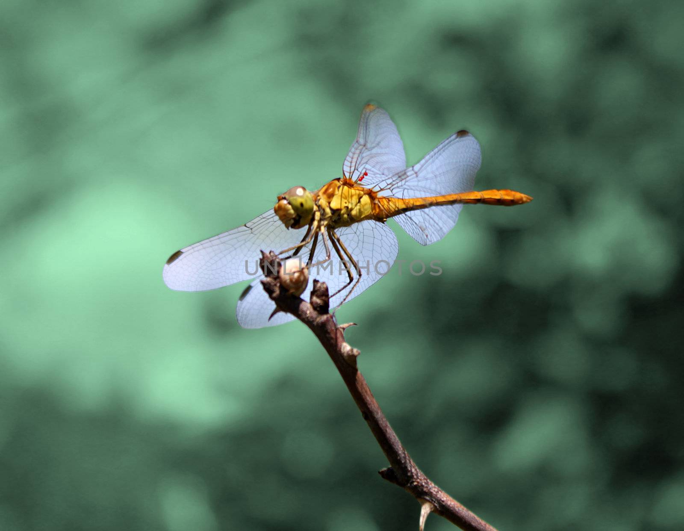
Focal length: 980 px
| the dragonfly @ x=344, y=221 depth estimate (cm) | 14.1 |
